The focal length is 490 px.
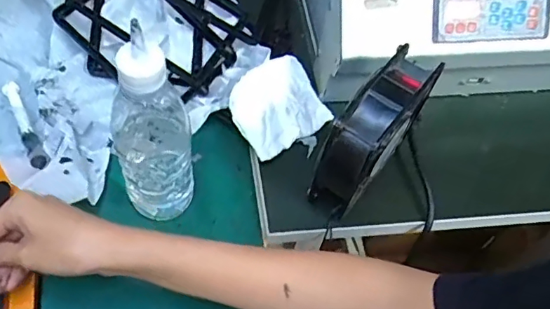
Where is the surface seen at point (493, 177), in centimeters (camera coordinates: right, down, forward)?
(21.8, 2.6, 51.7)

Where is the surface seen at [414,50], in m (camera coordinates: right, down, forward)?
(0.130, -0.095, 0.495)

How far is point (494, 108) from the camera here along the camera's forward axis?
587mm

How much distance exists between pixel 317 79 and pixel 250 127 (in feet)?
0.37

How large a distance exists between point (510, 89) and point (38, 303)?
534 mm

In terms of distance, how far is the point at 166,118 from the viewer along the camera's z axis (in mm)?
413

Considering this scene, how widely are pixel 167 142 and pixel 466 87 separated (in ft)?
1.11

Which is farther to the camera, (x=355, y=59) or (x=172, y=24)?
(x=172, y=24)

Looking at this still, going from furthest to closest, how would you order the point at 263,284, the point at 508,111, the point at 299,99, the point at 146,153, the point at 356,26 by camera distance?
the point at 508,111 → the point at 299,99 → the point at 356,26 → the point at 146,153 → the point at 263,284

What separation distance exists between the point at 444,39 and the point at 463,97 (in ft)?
0.35

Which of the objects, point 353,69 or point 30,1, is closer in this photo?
point 353,69

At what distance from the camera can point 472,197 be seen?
1.626 ft

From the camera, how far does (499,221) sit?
500mm

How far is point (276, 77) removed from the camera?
524 mm

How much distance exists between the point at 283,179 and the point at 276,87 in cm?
9.6

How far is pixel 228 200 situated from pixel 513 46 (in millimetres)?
311

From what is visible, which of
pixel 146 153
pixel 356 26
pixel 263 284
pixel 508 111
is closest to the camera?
pixel 263 284

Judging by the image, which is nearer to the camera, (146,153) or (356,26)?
(146,153)

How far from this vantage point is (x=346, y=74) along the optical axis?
50.3 cm

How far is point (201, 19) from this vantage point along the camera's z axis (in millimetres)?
551

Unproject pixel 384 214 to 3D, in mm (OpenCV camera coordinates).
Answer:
(103, 59, 477)

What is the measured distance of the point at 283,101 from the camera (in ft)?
1.70

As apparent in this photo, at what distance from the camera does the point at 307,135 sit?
0.52m
